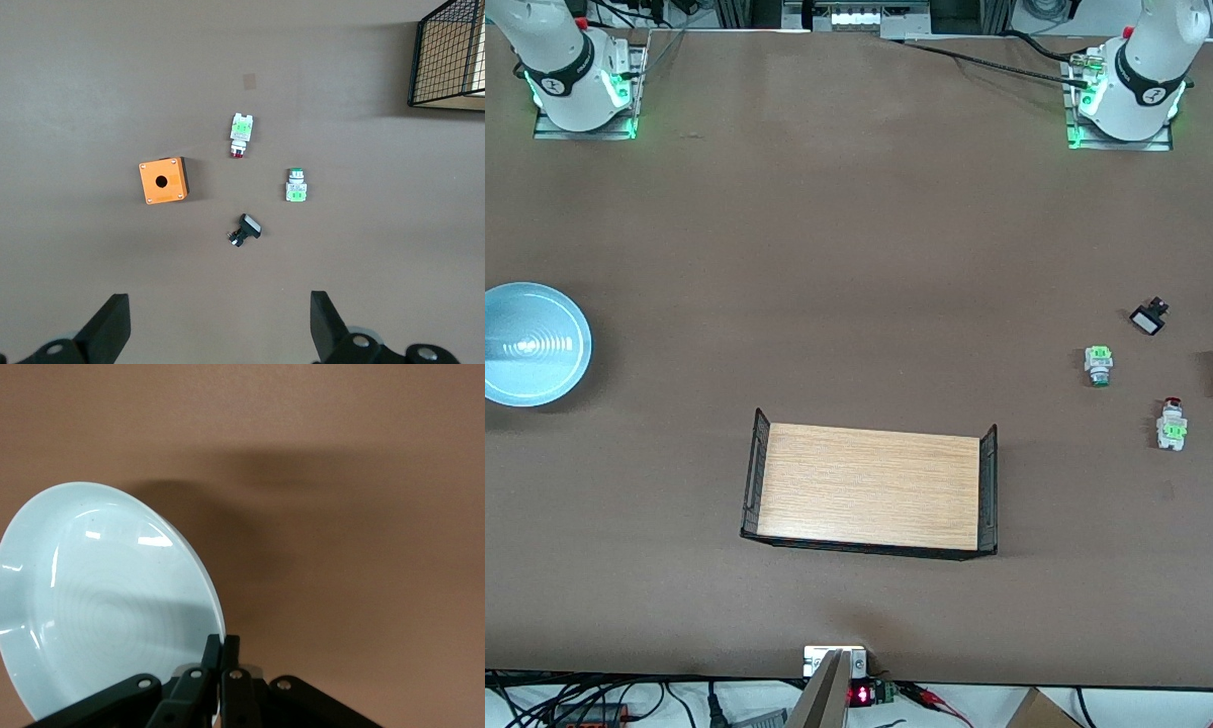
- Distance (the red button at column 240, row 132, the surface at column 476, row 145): 47.1 centimetres
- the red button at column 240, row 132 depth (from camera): 58.5 centimetres
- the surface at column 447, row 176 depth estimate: 61.8 centimetres
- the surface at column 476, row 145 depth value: 60.9 centimetres
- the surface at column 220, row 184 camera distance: 62.4 centimetres
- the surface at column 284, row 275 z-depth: 65.1 centimetres
